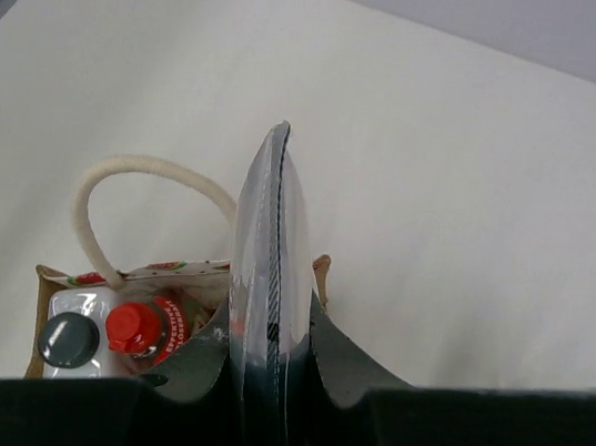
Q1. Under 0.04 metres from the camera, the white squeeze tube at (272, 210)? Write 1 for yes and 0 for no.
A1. 0

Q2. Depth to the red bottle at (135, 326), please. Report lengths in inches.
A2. 9.7 inches

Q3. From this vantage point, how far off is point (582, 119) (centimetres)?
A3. 51.6 centimetres

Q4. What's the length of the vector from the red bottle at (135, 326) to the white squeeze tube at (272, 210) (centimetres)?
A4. 18.8 centimetres

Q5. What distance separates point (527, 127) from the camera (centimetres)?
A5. 51.5 centimetres

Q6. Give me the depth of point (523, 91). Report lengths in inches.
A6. 21.0 inches

